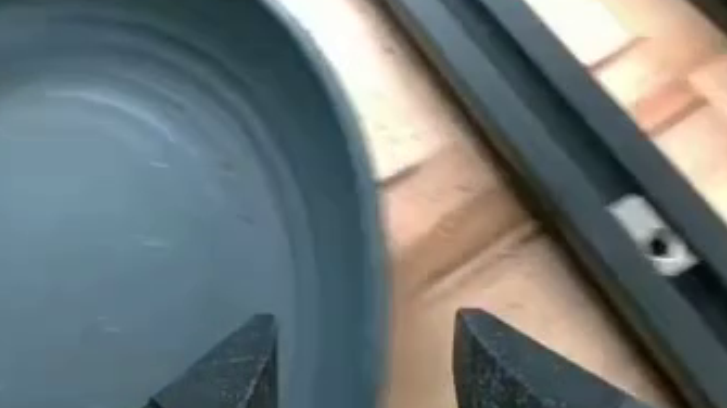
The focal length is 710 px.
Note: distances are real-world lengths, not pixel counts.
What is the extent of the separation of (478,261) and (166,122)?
76mm

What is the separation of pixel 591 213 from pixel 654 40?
0.052 metres

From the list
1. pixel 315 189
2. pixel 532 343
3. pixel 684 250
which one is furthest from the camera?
pixel 315 189

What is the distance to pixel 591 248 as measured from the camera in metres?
0.124

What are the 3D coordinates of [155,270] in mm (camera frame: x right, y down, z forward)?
(-44, 14, 147)

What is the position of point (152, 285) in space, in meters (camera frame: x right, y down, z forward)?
(-0.045, 0.017, 0.145)

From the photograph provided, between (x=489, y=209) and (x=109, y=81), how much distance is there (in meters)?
0.092

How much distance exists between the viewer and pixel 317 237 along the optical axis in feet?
0.458

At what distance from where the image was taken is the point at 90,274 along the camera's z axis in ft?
0.486

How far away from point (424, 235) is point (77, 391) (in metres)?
0.078

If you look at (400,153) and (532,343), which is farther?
(400,153)

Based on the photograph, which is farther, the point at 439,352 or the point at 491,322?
the point at 439,352

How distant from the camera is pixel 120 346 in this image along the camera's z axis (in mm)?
141

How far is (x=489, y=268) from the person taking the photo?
0.140m

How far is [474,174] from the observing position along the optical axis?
0.149m

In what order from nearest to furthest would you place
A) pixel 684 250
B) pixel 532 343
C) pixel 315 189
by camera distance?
pixel 532 343 < pixel 684 250 < pixel 315 189

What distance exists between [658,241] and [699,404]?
1.07 inches

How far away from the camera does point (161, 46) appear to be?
0.527 feet

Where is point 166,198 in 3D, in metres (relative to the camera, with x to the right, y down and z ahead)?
(-0.044, -0.001, 0.152)

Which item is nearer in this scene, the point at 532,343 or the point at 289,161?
the point at 532,343

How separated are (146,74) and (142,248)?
0.042m

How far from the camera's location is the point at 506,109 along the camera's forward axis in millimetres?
139

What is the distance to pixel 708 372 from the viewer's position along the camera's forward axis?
4.37 inches
